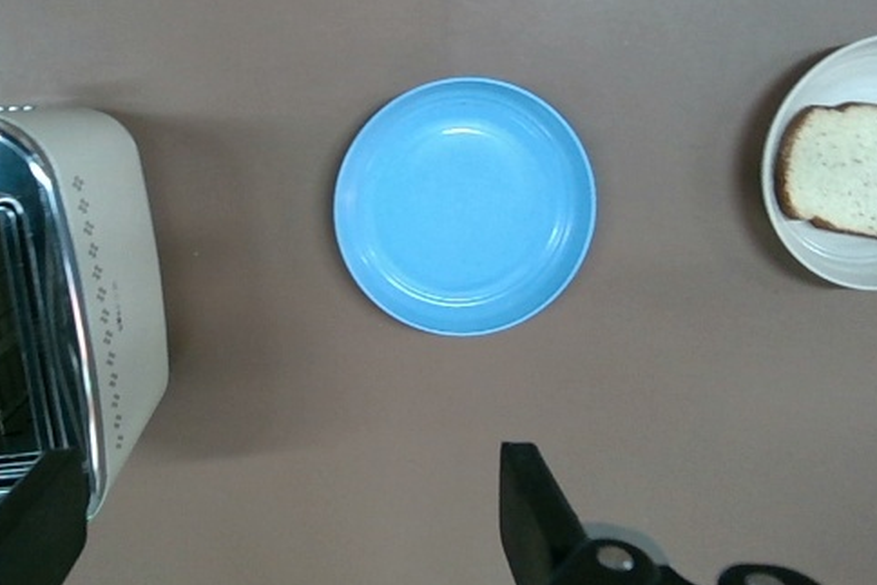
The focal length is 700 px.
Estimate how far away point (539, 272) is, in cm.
55.1
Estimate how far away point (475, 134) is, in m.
0.540
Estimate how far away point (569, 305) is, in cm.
57.0
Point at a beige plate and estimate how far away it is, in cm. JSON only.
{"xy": [825, 267], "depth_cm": 54.9}
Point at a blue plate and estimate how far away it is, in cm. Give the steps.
Location: (466, 205)
Opposite edges: (334, 207), (597, 207)
Apparent size = 597 - 334 = 263 px
Physical size: about 20.3 cm
Depth = focal length * physical size / apparent size = 700 * 20.3 / 263 = 54.0 cm
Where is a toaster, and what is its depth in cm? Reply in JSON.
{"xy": [107, 278], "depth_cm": 42.5}
